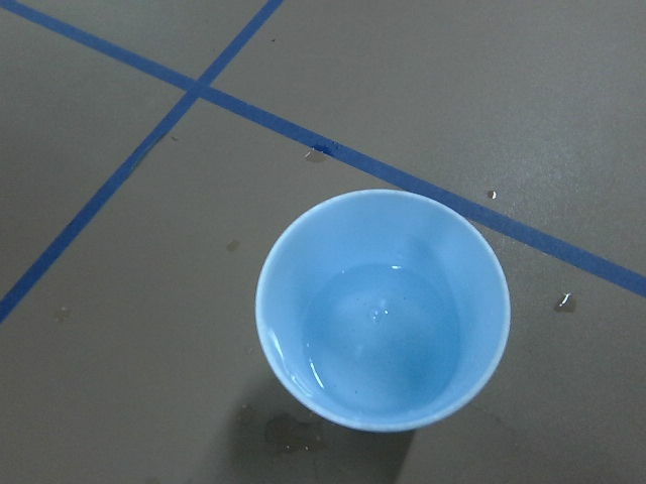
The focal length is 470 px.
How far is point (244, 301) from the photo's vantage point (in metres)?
0.235

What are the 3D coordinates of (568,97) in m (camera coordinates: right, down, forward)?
(0.142, -0.083, 0.269)

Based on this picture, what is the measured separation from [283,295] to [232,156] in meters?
0.130

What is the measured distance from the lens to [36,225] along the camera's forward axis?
0.874 feet

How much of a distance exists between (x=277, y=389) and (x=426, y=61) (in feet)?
0.705

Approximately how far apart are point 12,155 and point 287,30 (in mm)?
193

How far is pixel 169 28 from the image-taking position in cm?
32.7

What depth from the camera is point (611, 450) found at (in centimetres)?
19.1

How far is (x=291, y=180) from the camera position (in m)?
0.263

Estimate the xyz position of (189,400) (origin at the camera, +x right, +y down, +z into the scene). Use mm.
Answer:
(-62, 75, 216)

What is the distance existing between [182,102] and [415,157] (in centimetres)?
15.1

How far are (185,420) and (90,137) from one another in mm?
186

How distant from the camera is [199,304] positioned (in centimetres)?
23.6

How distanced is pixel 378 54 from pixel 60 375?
25.7cm

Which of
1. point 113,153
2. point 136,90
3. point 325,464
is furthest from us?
point 136,90

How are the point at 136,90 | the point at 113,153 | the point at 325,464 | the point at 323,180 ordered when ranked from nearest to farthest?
the point at 325,464 → the point at 323,180 → the point at 113,153 → the point at 136,90

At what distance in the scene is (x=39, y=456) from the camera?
21.2 cm

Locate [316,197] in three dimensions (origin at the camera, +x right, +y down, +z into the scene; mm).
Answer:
(-4, -24, 257)

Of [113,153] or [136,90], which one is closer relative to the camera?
[113,153]

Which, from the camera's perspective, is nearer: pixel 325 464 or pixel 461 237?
pixel 461 237

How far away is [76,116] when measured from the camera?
300 millimetres

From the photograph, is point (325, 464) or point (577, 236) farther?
point (577, 236)

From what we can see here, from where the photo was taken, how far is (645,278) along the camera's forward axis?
220 millimetres
